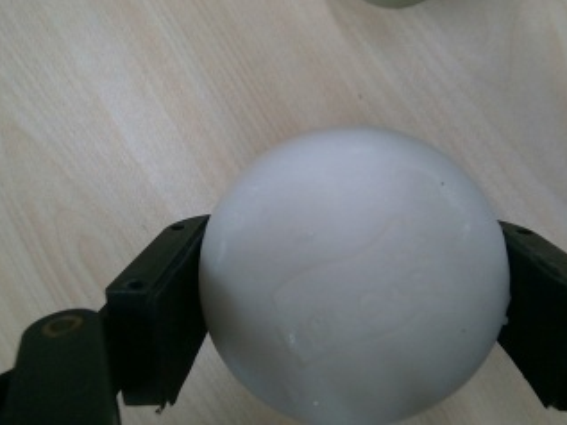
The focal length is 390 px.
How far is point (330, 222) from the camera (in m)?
0.071
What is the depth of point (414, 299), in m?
0.071
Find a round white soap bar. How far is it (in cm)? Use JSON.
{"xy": [355, 265], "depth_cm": 7.1}
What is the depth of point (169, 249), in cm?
8.1
